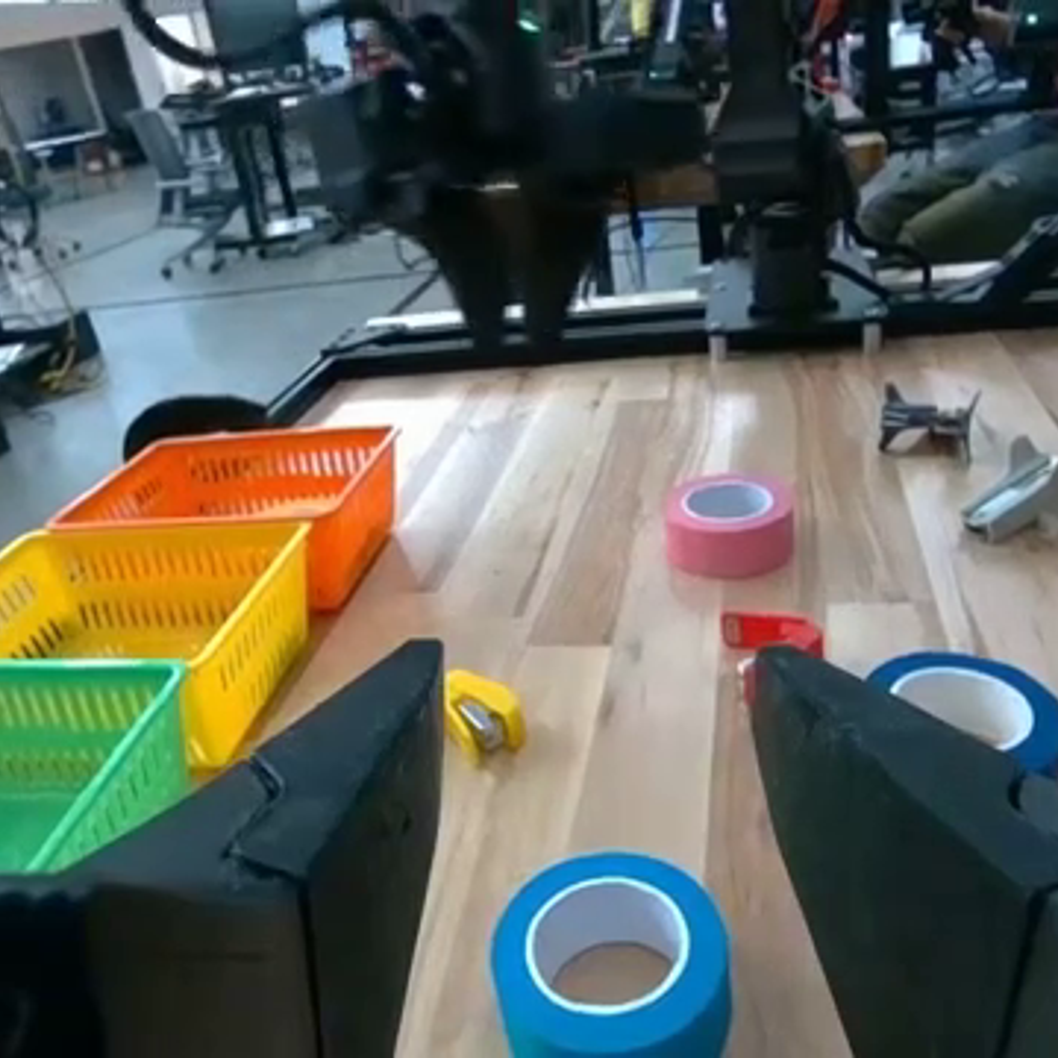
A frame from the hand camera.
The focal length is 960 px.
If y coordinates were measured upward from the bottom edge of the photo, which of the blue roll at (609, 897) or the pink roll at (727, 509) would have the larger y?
The pink roll
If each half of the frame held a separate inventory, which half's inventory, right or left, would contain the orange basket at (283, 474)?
Left
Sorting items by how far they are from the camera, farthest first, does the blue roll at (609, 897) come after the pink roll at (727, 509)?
Yes
